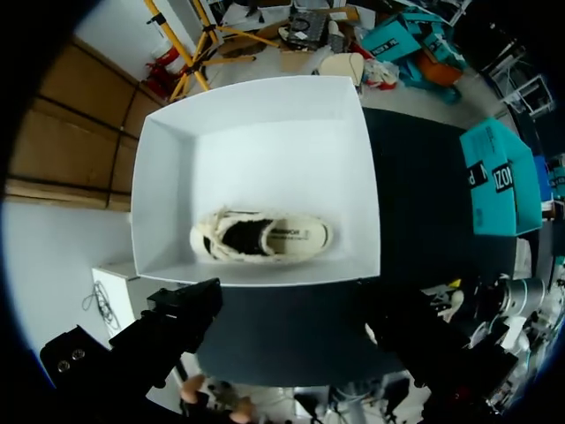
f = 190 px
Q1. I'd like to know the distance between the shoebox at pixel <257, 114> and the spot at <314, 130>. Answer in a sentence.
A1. distance from the shoebox at pixel <257, 114> to the spot at <314, 130> is roughly 12.2 cm

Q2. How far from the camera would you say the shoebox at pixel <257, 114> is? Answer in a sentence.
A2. Seen from the camera, the shoebox at pixel <257, 114> lies at a depth of 32.5 cm.

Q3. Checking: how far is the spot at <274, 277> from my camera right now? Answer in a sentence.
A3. The spot at <274, 277> is at a depth of 24.6 cm.

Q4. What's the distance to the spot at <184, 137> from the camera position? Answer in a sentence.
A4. The estimated depth of the spot at <184, 137> from the camera is 36.2 cm.

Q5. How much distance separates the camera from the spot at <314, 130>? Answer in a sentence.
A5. The spot at <314, 130> is at a depth of 35.7 cm.

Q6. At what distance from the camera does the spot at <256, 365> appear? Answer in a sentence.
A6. The distance from the camera to the spot at <256, 365> is 34.6 cm.

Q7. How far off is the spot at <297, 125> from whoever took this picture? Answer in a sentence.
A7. From where the picture was taken, the spot at <297, 125> is about 36.0 cm away.

